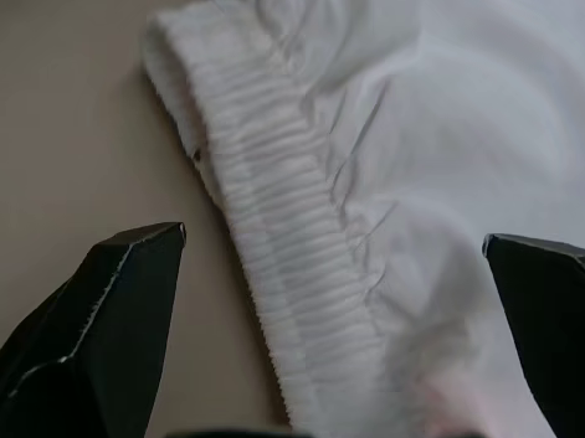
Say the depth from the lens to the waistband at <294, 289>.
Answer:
I'd say 11.1 cm.
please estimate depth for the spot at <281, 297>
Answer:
11.1 cm, roughly.
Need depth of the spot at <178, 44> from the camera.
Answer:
11.9 cm or so.
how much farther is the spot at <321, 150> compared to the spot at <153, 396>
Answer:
About 3.5 cm further away.
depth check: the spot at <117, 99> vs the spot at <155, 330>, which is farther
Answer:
The spot at <117, 99>.
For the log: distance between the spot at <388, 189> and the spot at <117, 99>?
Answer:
Close to 7.3 cm.
